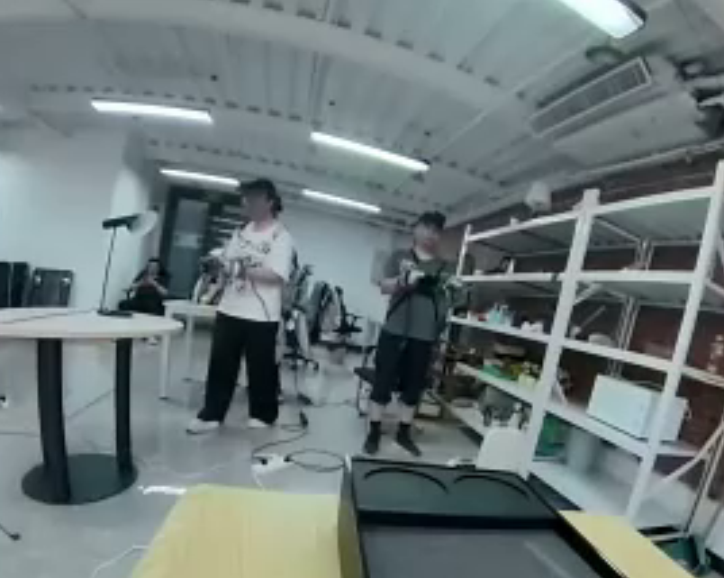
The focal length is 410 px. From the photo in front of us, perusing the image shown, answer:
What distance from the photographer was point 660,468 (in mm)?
3959

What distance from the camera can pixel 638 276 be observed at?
402.4cm

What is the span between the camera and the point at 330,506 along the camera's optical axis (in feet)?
3.238

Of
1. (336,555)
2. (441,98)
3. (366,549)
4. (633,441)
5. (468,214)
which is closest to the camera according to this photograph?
(366,549)

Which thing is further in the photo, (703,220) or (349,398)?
(349,398)

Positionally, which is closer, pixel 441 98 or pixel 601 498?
pixel 601 498

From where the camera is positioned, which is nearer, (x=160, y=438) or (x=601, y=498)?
(x=601, y=498)

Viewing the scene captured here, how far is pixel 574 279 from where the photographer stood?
521.4cm

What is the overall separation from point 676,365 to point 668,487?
2.134m

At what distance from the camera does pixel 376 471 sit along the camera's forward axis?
80.5 centimetres

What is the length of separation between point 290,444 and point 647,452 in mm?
4907

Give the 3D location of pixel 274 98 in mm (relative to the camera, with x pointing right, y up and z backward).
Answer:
(-2106, 4345, -10029)

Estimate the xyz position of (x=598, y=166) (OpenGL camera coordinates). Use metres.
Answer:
(4.130, 2.573, -7.055)

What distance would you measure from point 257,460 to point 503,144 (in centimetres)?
821.5

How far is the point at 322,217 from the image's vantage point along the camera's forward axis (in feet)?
48.329

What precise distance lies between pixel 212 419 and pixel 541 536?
253.15 inches

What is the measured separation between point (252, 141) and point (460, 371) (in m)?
9.027

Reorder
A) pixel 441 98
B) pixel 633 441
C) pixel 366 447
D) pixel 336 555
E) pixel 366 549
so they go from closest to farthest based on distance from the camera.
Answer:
pixel 366 549
pixel 336 555
pixel 633 441
pixel 366 447
pixel 441 98

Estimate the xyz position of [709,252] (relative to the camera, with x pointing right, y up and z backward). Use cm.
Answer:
(323.1, 62.6, -316.5)

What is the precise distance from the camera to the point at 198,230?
15.881 m

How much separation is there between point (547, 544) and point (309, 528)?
55.0cm

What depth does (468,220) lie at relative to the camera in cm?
1322.0

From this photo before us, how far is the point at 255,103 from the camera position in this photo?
10.456m
